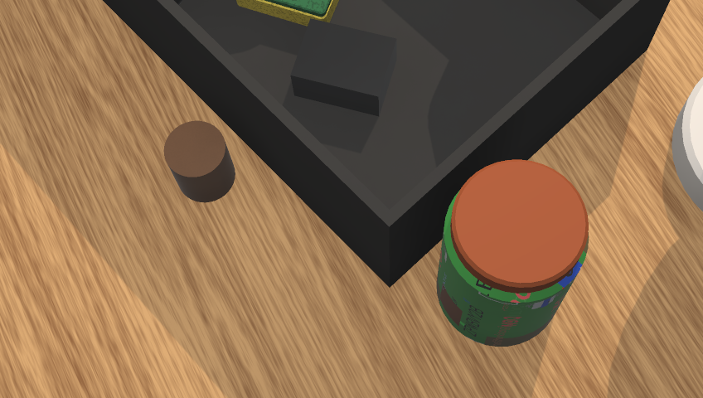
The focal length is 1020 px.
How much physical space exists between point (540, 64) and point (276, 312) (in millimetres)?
261

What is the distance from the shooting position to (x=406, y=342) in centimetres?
67.1

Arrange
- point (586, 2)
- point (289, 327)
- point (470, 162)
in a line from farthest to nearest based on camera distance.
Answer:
point (586, 2), point (289, 327), point (470, 162)

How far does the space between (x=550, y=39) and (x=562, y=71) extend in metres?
0.145

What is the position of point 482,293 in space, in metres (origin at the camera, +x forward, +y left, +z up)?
(0.566, -0.073, -0.052)

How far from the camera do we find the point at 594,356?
663 mm

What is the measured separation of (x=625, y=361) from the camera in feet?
2.170

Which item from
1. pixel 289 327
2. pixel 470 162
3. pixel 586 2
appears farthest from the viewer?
pixel 586 2

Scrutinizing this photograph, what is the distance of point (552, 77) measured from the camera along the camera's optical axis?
60.4 centimetres

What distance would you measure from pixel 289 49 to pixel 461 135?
0.467 feet

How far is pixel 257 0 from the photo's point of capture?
747 mm

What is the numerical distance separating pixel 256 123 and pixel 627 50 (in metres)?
0.258

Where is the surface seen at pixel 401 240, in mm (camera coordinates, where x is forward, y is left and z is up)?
(617, -30, -25)

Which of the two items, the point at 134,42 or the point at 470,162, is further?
the point at 134,42

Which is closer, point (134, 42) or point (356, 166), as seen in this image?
point (356, 166)

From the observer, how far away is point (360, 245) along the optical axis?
0.665 m

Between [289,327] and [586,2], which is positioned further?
[586,2]

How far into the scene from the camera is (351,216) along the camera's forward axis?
2.059 feet

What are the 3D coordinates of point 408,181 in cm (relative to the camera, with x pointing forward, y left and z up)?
(71.0, -3.9, 1.2)

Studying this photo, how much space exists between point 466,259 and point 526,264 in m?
0.032

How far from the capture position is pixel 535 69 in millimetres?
738

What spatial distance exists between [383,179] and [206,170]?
4.87 inches

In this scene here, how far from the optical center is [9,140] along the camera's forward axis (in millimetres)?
736
